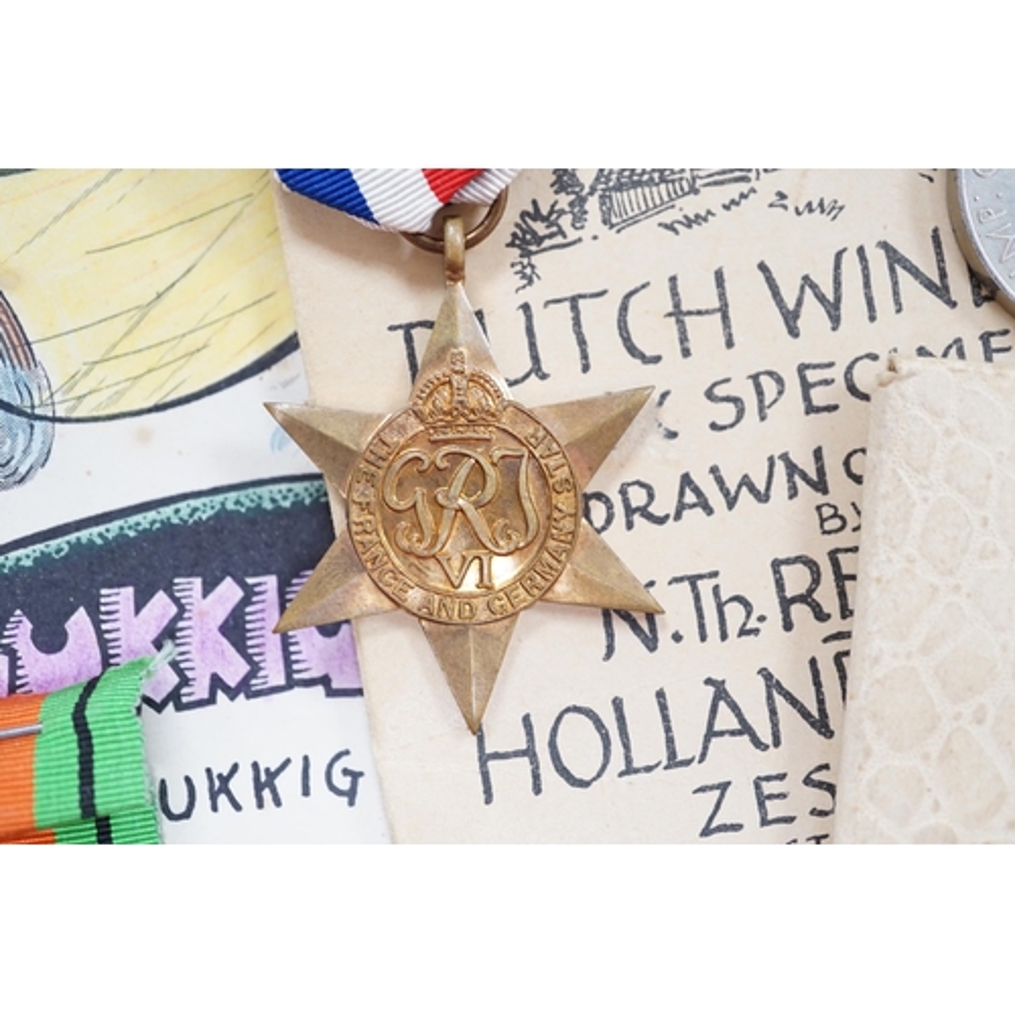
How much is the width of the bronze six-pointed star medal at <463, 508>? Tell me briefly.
Close to 3.6 cm.

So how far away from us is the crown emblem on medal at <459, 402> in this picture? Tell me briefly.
It's 15.7 cm away.

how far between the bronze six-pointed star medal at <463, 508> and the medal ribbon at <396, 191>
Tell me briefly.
They're about 3.1 cm apart.

